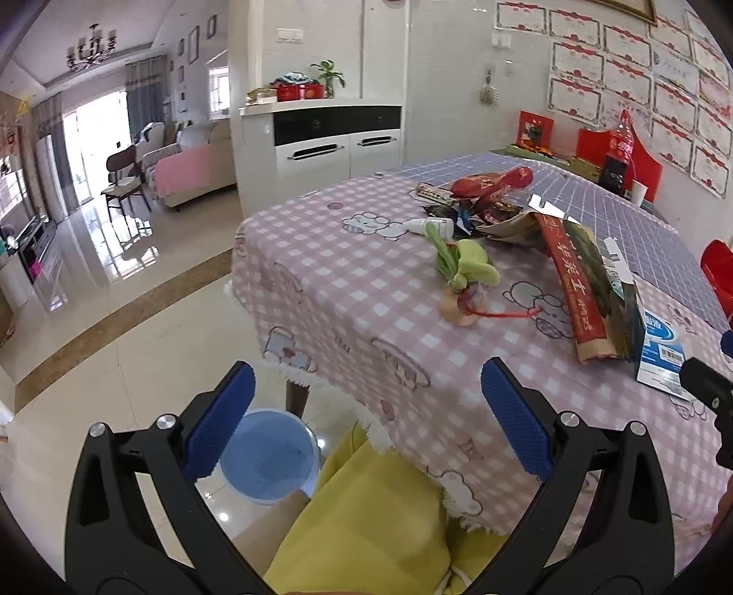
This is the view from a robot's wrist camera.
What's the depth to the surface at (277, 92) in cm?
98.5
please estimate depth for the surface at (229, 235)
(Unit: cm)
180.5
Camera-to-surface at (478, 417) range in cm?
15.3
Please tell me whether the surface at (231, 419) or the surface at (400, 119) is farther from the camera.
surface at (400, 119)
